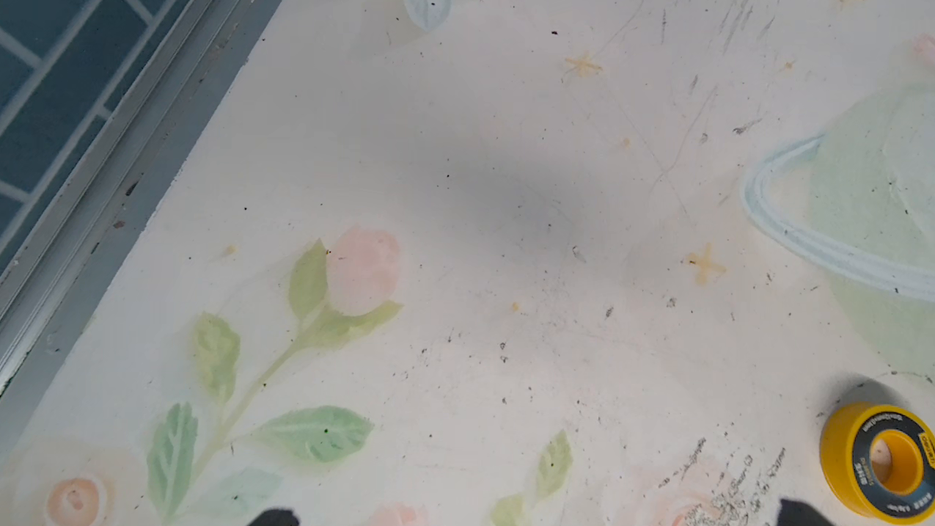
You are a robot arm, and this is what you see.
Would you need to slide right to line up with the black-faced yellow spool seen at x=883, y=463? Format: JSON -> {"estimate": true}
